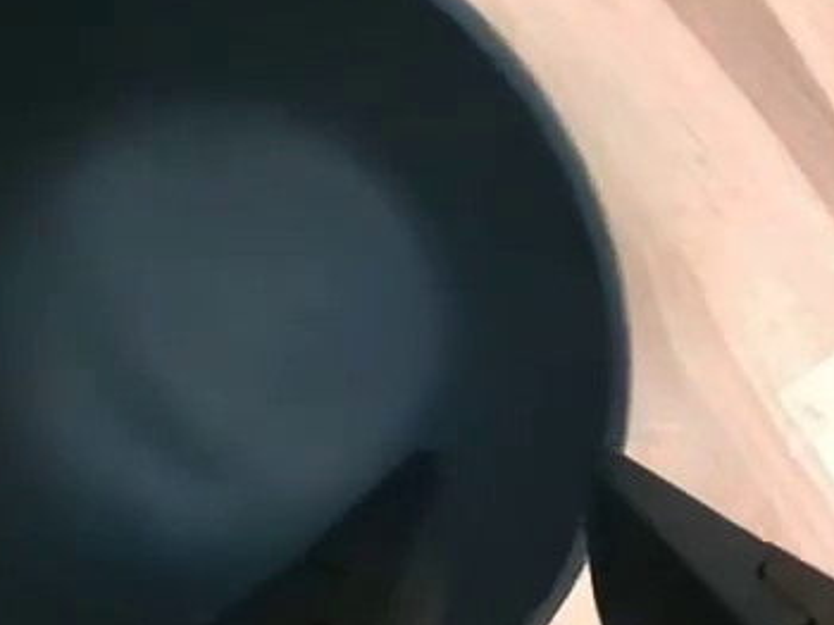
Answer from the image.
**Quick sanity check: is the black bowl at (x=148, y=294) closer than 7 cm to the end effector tips?**
no

